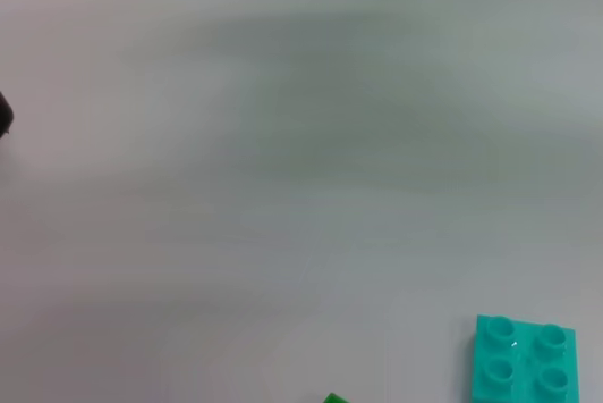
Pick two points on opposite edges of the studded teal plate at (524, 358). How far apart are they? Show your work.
Real span: about 3.2 cm
Edge pixels: (472, 358), (576, 358)
Span in pixels = 576 - 472 = 104 px
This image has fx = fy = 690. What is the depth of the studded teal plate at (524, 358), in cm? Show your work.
Distance = focal length * real span / span in pixels = 690 * 3.2 / 104 = 21.2 cm
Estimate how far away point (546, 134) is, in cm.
33.1
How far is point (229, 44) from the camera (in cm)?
41.9
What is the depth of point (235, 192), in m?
0.303
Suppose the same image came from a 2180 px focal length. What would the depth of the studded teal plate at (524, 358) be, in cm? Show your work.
Distance = focal length * real span / span in pixels = 2180 * 3.2 / 104 = 67.1 cm
